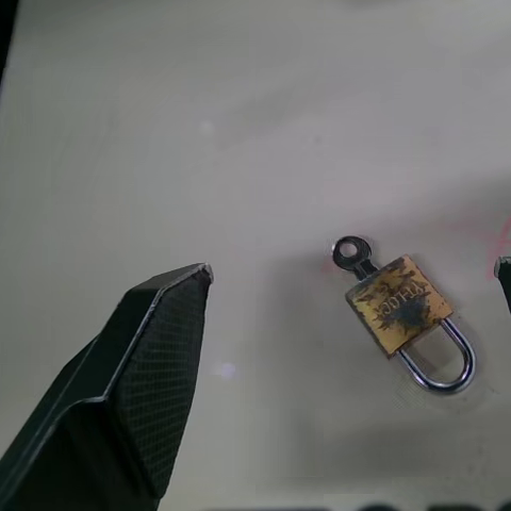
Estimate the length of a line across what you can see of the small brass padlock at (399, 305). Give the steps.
Physical size ≈ 5.8 cm
Edge pixels: (345, 236), (462, 387)
Size in the image = √((462 - 345)² + (387 - 236)²) = 191 px
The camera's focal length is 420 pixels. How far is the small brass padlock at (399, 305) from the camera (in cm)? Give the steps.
Distance from the camera = focal length × physical size / size in the image = 420 × 5.8 / 191 = 12.8 cm
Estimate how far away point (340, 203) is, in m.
0.147
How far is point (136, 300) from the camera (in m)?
0.072
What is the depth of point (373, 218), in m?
0.143
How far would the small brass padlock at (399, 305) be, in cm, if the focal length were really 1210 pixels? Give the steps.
Distance from the camera = focal length × physical size / size in the image = 1210 × 5.8 / 191 = 36.7 cm
